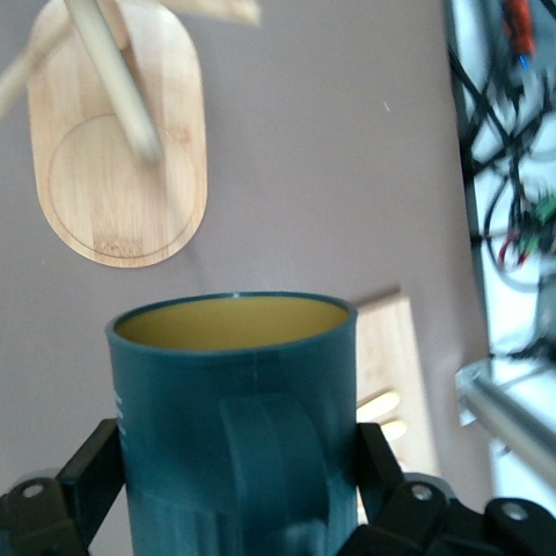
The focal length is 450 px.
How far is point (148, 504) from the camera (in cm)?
12.1
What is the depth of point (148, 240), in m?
0.393
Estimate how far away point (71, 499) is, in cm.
11.6
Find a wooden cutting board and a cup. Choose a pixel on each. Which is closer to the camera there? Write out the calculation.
Wooden cutting board: pixel (124, 211), depth ~ 38.0 cm
Cup: pixel (235, 382), depth ~ 10.9 cm
Comparison: 10.9 < 38.0
Closer to the camera: cup
